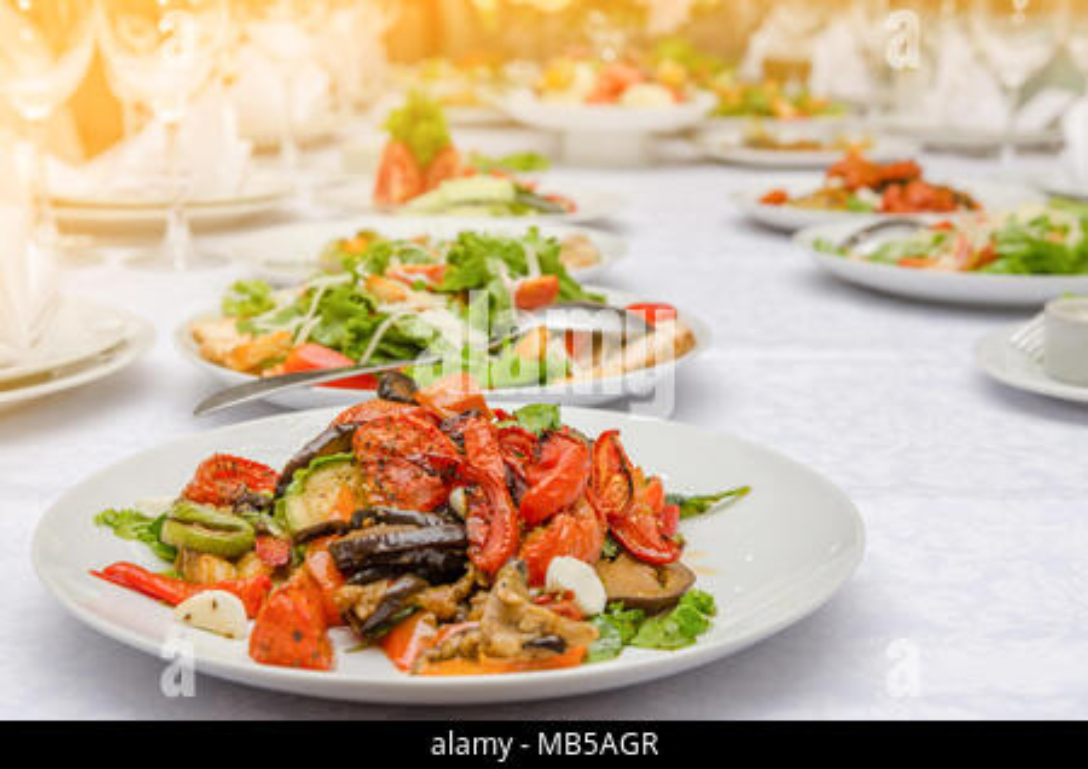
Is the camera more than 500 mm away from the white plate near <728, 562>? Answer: Yes.
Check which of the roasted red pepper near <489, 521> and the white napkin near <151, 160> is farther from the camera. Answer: The white napkin.
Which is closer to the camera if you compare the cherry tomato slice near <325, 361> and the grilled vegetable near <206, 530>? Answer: The grilled vegetable.
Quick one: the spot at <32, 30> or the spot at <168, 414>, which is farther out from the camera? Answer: The spot at <32, 30>.
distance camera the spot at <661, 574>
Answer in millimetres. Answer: 685 mm.
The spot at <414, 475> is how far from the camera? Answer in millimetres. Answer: 693 mm.
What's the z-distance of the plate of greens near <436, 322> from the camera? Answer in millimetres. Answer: 924 mm.
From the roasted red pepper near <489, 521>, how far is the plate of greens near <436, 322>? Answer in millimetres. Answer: 262 mm.
